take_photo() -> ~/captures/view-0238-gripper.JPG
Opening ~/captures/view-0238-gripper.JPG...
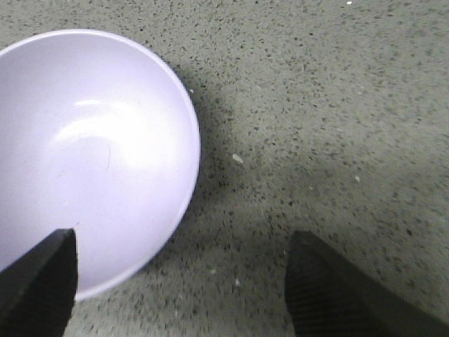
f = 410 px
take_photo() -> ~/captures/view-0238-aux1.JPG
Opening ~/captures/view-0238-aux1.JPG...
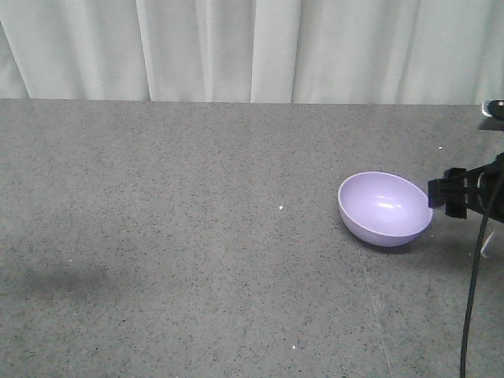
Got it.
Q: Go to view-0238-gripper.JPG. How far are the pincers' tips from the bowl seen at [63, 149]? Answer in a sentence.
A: Distance is 6 in.
